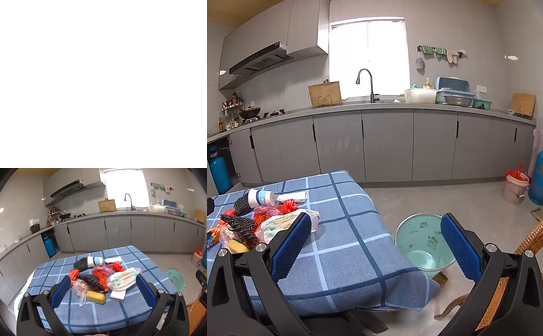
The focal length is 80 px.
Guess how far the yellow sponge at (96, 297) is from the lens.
25.3 cm.

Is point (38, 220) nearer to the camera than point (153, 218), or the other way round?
Point (153, 218).

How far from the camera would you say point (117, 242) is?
142.0 cm.

